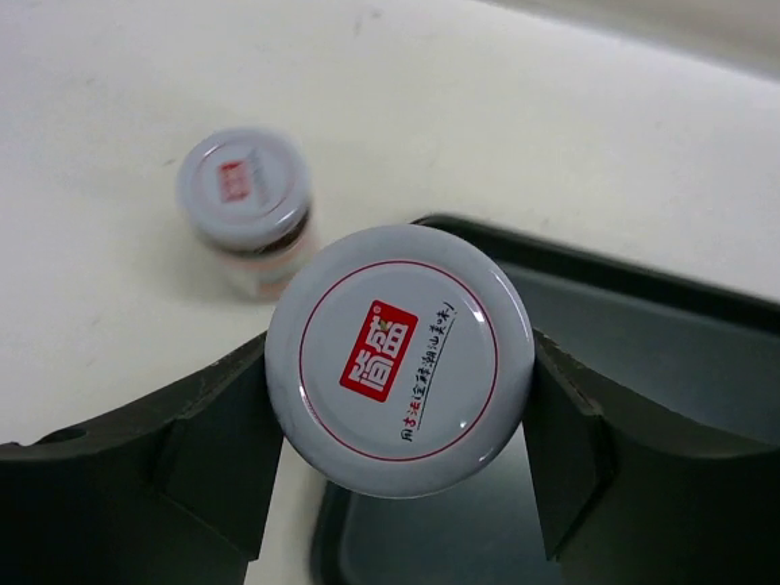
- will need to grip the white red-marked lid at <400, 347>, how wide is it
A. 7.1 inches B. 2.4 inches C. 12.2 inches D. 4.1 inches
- B
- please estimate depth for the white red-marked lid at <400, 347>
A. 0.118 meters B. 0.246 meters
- A
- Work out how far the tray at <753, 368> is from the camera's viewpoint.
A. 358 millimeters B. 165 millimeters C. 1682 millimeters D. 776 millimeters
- A
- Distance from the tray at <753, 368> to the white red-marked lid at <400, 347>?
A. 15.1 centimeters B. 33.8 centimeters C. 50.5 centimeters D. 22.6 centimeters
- B
